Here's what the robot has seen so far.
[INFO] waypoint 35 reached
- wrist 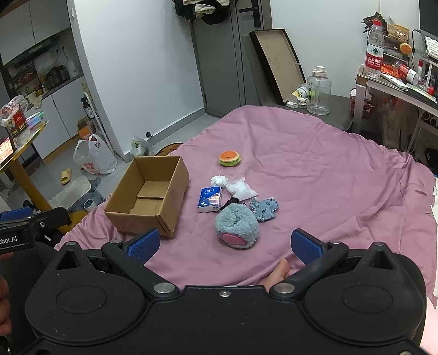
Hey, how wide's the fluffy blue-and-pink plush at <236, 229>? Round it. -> Probably around 4 inches.
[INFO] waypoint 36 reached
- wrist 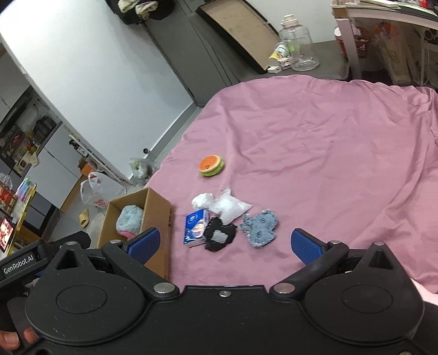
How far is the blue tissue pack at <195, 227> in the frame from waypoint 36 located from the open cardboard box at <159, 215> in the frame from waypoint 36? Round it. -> About 3 inches apart.
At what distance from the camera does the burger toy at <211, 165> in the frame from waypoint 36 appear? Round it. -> Maybe 18 inches.
